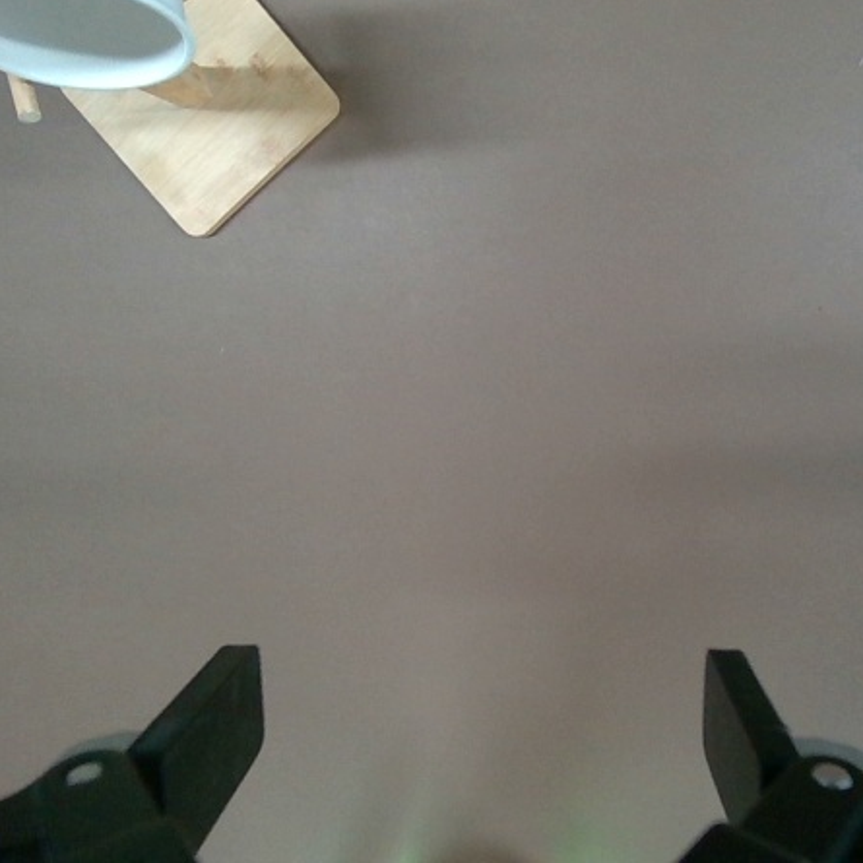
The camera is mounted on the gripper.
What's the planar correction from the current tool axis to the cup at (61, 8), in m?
To line the gripper up with the cup at (61, 8) in its own frame, it should move 0.198 m to the left and 0.223 m up.

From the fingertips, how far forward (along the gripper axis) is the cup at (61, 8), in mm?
186 mm along the approach axis.

